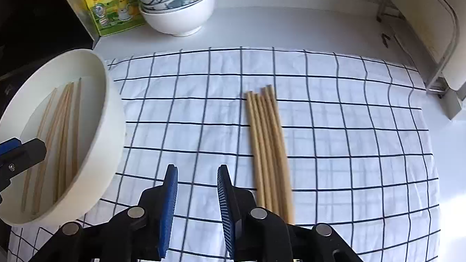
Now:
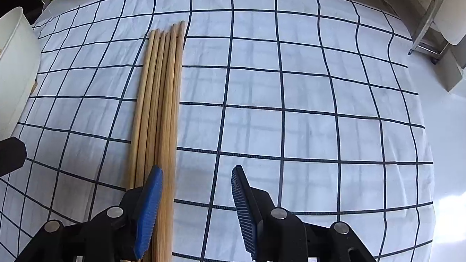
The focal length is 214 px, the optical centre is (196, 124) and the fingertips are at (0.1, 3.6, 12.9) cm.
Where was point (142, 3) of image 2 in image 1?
[229, 62]
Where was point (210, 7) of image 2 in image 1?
[290, 72]
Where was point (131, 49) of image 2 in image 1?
[232, 108]
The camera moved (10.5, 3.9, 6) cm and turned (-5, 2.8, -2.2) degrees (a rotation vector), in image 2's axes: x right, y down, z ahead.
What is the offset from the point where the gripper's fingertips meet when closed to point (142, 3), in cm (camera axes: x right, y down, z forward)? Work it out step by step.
Same point in image 1: (229, 62)
Lens distortion: too large to triangulate
Depth by eye: about 23.3 cm
Right of the camera: about -6.9 cm
Down from the camera: about -15.3 cm
From the fingertips = (right, down, depth) - fingertips = (-6.9, -15.3, 23.3) - (0.1, 3.6, 12.9) = (-7.0, -18.9, 10.4) cm
Would the fingertips close on that exact spot? no
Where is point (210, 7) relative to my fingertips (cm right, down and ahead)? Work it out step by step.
Same point in image 1: (290, 72)
Lens distortion: too large to triangulate
Depth by eye: about 21.2 cm
Right of the camera: about 1.5 cm
Down from the camera: about -13.0 cm
From the fingertips = (right, down, depth) - fingertips = (1.5, -13.0, 21.2) - (0.1, 3.6, 12.9) = (1.4, -16.6, 8.3) cm
Would the fingertips close on that exact spot? no
